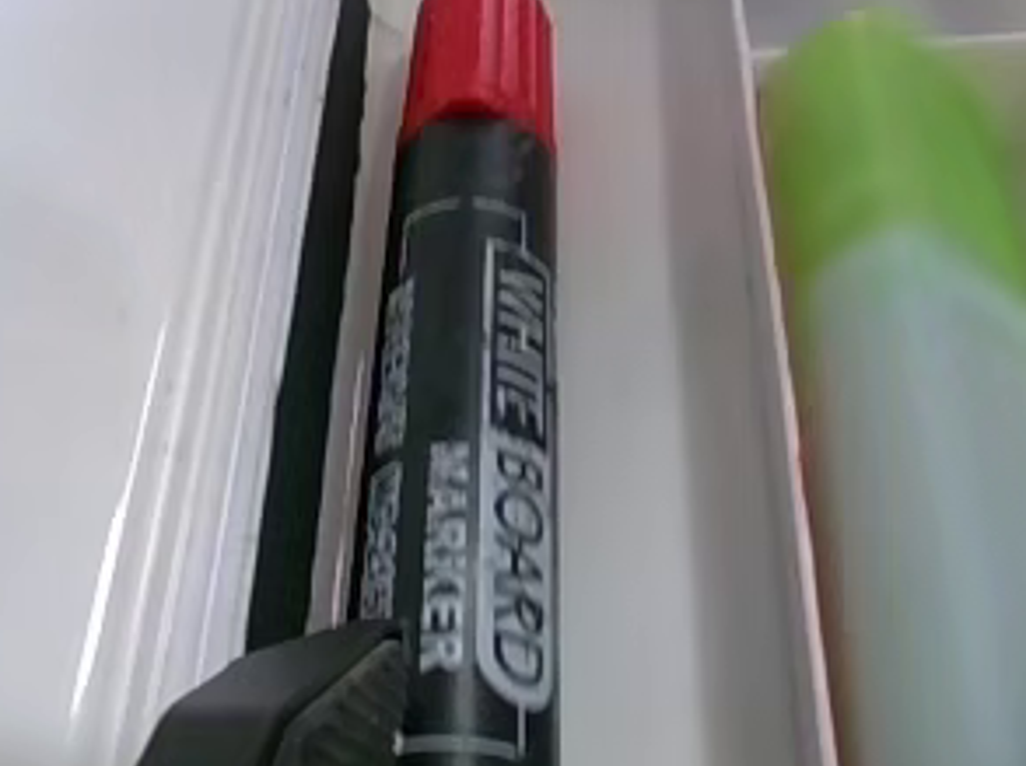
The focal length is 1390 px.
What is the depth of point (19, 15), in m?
0.114
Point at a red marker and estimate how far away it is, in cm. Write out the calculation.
Position in the image: (453, 501)
Edges: (368, 511), (557, 509)
Size in the image = sqrt((557 - 368)**2 + (511 - 509)**2) = 189 px
Physical size ~ 1.6 cm
Distance = focal length * physical size / size in the image = 1390 * 1.6 / 189 = 11.8 cm
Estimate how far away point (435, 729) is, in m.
0.106
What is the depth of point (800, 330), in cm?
13.0
